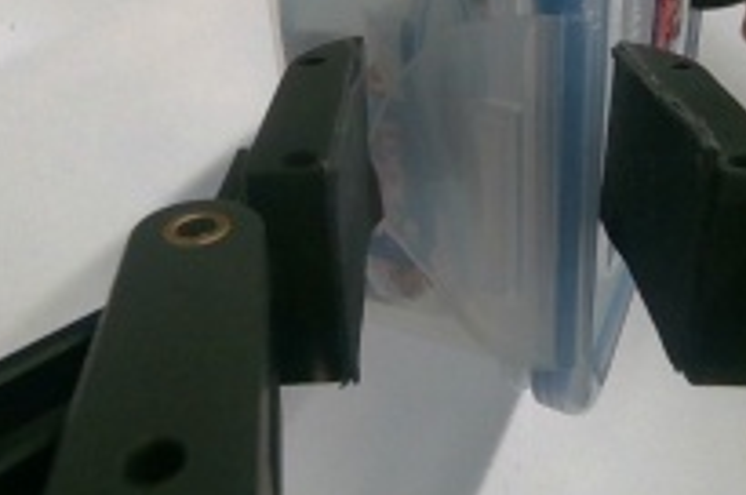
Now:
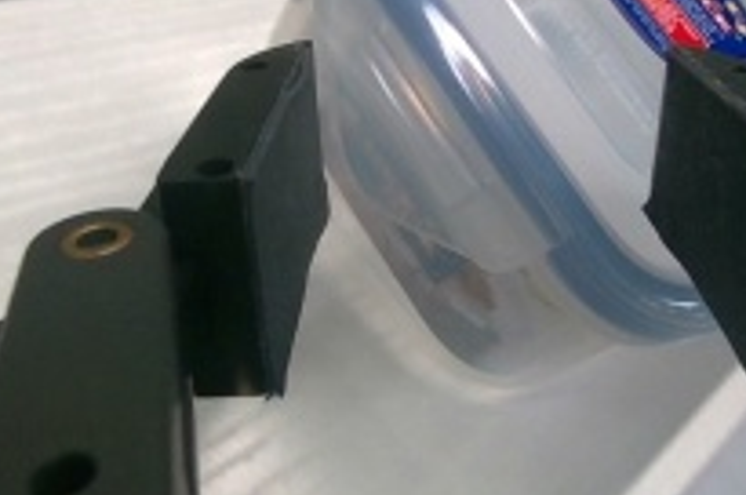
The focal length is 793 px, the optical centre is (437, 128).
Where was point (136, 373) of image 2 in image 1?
on the gripper
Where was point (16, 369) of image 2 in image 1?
on the gripper
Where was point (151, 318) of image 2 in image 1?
on the gripper
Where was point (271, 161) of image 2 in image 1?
on the gripper
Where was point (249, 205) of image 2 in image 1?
on the gripper
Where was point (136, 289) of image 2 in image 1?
on the gripper
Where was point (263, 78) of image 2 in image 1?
on the gripper
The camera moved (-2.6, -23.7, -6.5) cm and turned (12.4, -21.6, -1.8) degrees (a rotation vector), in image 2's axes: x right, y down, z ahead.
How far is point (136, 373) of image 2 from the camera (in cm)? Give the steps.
Same point in image 1: it moves with the camera, so can't triangulate
Depth ≈ 5.7 cm
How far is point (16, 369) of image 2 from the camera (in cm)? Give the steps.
Same point in image 1: it moves with the camera, so can't triangulate
Depth ≈ 5.8 cm
